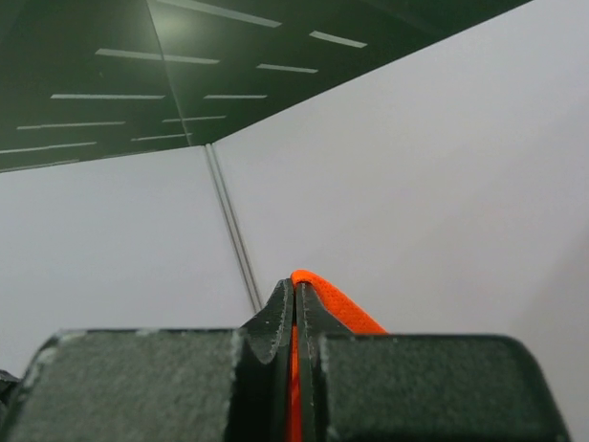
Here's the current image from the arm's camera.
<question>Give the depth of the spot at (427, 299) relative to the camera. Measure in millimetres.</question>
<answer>Estimated at 857 mm.</answer>
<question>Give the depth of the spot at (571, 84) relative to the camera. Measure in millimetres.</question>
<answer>Estimated at 604 mm.</answer>
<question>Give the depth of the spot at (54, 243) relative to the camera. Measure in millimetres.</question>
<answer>Estimated at 780 mm.</answer>
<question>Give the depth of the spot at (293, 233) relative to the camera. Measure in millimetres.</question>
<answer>Estimated at 1004 mm.</answer>
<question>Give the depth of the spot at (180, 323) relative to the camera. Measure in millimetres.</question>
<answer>Estimated at 970 mm.</answer>
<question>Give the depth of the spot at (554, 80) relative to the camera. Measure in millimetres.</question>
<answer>Estimated at 614 mm.</answer>
